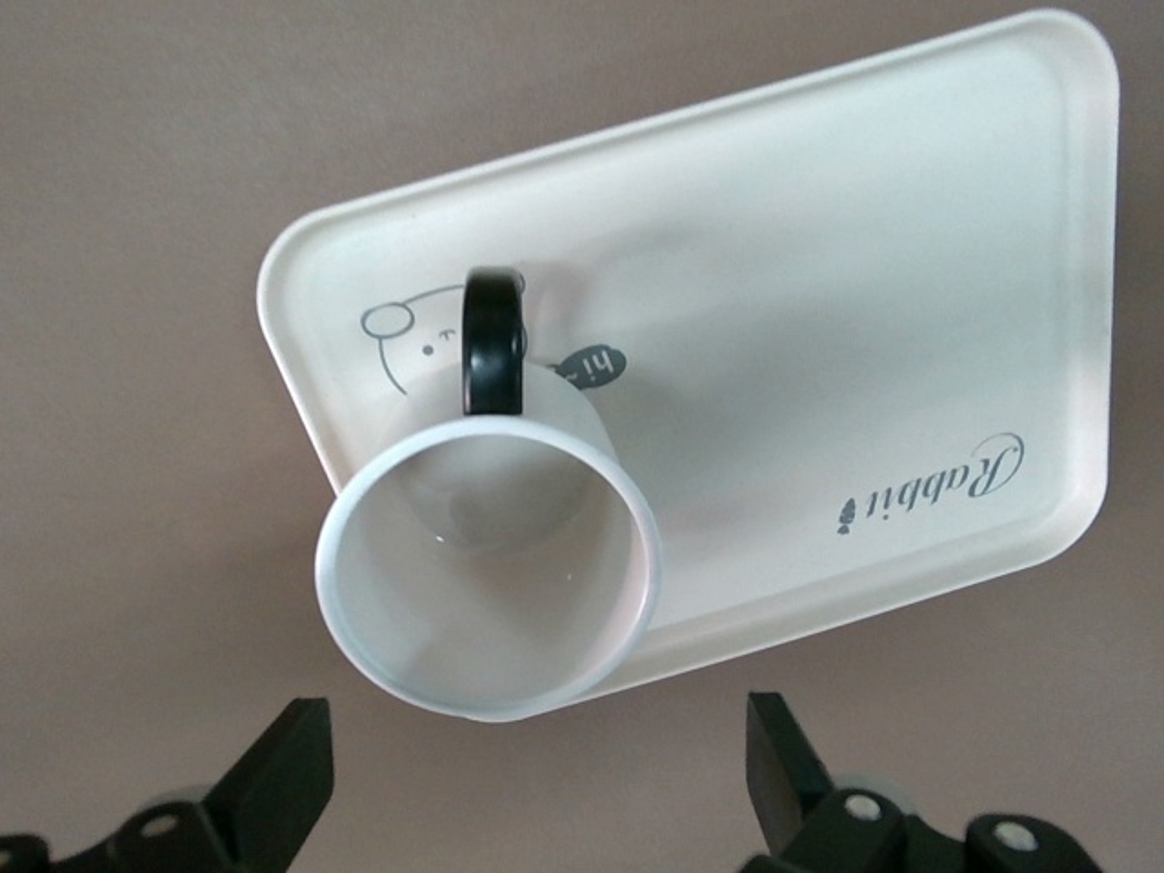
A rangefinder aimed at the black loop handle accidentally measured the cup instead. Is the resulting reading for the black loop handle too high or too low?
too high
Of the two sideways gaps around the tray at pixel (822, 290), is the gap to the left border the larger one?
yes
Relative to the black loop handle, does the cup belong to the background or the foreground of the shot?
the background
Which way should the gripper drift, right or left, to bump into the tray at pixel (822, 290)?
right
